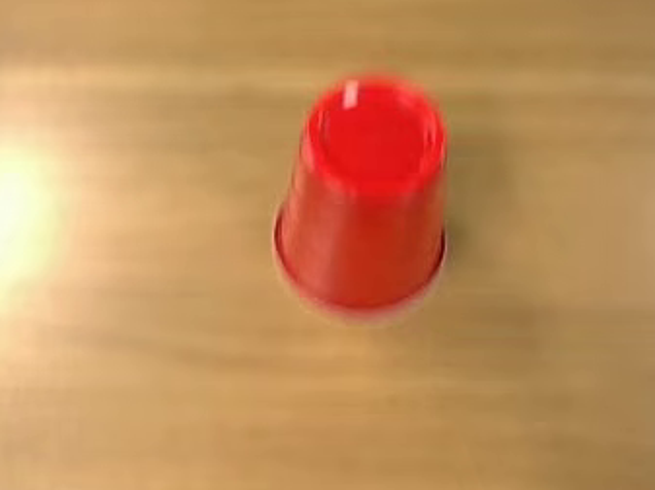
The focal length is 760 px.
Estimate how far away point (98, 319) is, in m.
0.400
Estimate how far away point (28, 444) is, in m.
0.370
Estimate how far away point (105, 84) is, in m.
0.472
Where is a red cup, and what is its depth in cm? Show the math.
Position in the image: (358, 230)
Edge pixels: (288, 195), (442, 195)
Apparent size = 442 − 288 = 154 px
Real size ≈ 7.1 cm
Distance from the camera = focal length × real size / apparent size = 760 × 7.1 / 154 = 35.0 cm
